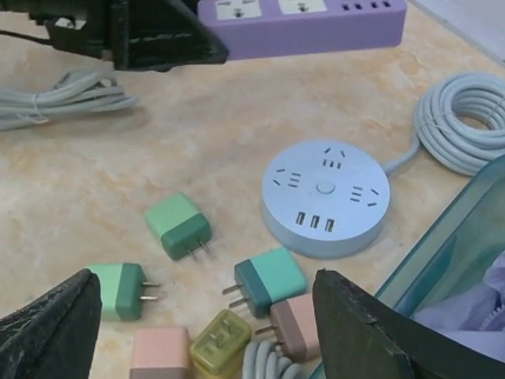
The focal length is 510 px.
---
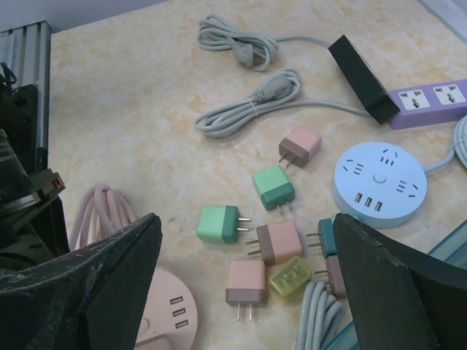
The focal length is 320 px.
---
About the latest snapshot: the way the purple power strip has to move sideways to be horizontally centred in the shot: left.
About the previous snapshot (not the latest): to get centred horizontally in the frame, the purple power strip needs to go left.
